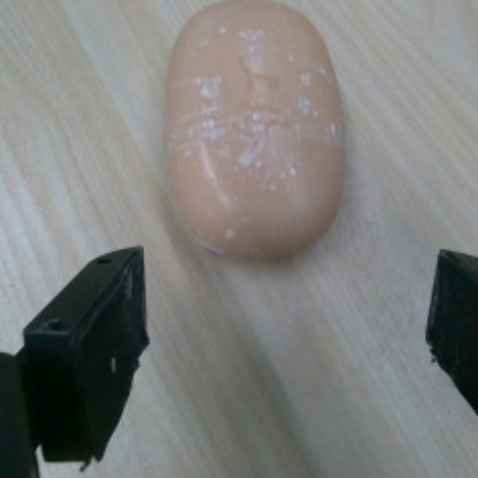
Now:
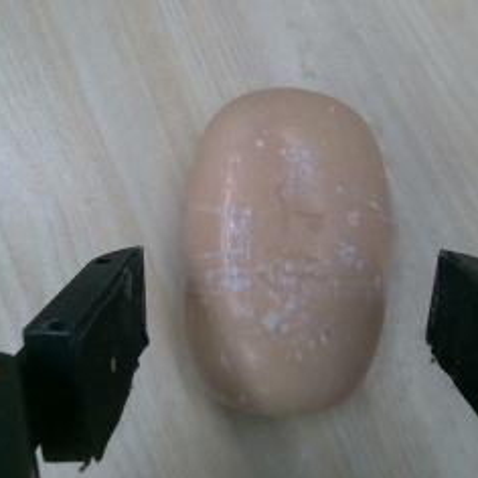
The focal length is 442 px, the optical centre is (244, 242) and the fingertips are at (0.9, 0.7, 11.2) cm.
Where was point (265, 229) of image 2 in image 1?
[233, 90]
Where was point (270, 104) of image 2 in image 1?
[228, 5]
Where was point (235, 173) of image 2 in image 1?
[205, 53]
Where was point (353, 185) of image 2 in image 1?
[302, 55]
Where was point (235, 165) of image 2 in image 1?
[204, 47]
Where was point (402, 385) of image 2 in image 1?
[372, 241]
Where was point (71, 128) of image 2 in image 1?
[65, 57]
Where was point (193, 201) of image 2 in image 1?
[173, 82]
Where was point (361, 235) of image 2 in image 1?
[314, 92]
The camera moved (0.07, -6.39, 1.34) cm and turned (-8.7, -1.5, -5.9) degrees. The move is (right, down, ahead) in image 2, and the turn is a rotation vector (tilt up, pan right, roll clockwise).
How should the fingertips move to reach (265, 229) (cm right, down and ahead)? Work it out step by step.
Same point in image 1: (233, 90)
Lens distortion: small
Without the rotation = (233, 90) rotated by (8.7, 1.5, 5.9) degrees = (265, 11)
Disparity in y = 11 − 229 = -218 px
Pixels from centre = 11 − 242 = -231 px
Depth = (focal length × move down − pixels from centre × move ahead) ÷ disparity = (442 × (-6.39) − (-231) × 1.34) ÷ (-218) = (-2824.38 − (-309.54)) ÷ (-218) = -2514.84 ÷ (-218) = 11.5 cm
Right of the camera = (x − centre x) × depth ÷ focal length = (265 − 244) × 11.5 ÷ 442 = 0.5 cm
Down from the camera = (y − centre y) × depth ÷ focal length = (229 − 242) × 11.5 ÷ 442 = -0.3 cm
Offset = (right, down, depth) − fingertips = (0.5, -0.3, 11.5) − (0.9, 0.7, 11.2) = (-0.4, -1.0, 0.3) cm
If I closed now, would that point be between the fingertips? maybe
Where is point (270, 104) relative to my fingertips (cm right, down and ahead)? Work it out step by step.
Same point in image 1: (228, 5)
Lens distortion: small
Without the rotation = (228, 5) rotated by (8.7, 1.5, 5.9) degrees = (269, -90)
Disparity in y = -90 − 104 = -194 px
Pixels from centre = -90 − 242 = -332 px
Depth = (focal length × move down − pixels from centre × move ahead) ÷ disparity = (442 × (-6.39) − (-332) × 1.34) ÷ (-194) = (-2824.38 − (-444.88)) ÷ (-194) = -2379.5 ÷ (-194) = 12.3 cm
Right of the camera = (x − centre x) × depth ÷ focal length = (270 − 244) × 12.3 ÷ 442 = 0.7 cm
Down from the camera = (y − centre y) × depth ÷ focal length = (104 − 242) × 12.3 ÷ 442 = -3.8 cm
Offset = (right, down, depth) − fingertips = (0.7, -3.8, 12.3) − (0.9, 0.7, 11.2) = (-0.2, -4.5, 1.1) cm
If I closed now, would that point be between the fingertips? no
